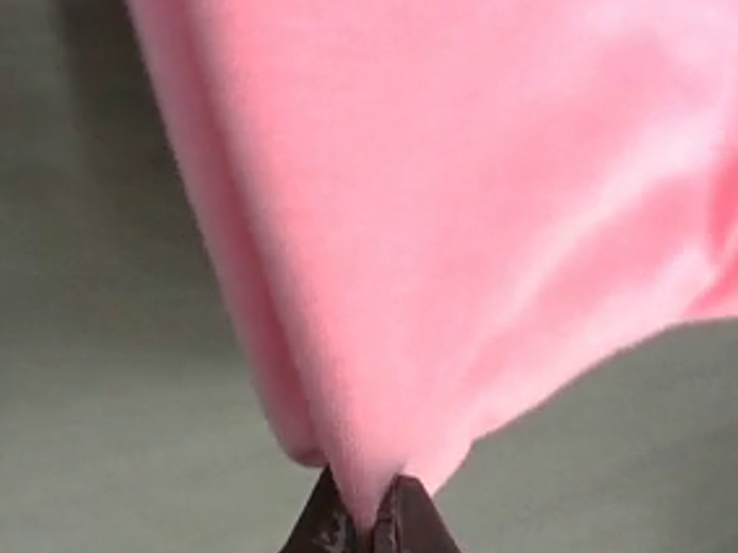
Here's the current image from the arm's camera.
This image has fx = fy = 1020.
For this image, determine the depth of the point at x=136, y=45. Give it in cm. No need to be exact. I'd estimate 15 cm.
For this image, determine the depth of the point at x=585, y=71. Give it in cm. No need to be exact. I'd estimate 20 cm.
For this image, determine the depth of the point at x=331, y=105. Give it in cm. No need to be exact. I'd estimate 16 cm.
